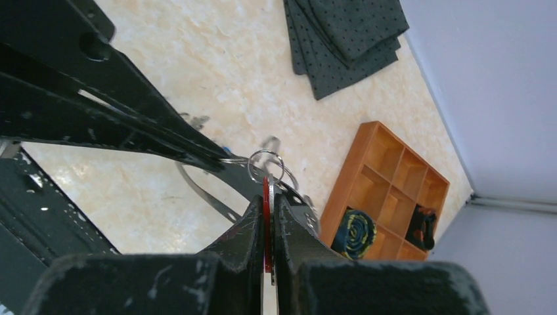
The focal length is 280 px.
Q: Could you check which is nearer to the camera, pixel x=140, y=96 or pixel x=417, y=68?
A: pixel x=140, y=96
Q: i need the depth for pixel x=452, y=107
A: around 0.70 metres
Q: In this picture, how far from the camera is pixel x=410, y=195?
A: around 0.59 metres
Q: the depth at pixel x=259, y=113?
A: around 0.48 metres
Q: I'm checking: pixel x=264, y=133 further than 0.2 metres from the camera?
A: yes
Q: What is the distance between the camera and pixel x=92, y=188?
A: around 0.37 metres
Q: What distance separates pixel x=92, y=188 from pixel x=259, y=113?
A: around 0.26 metres
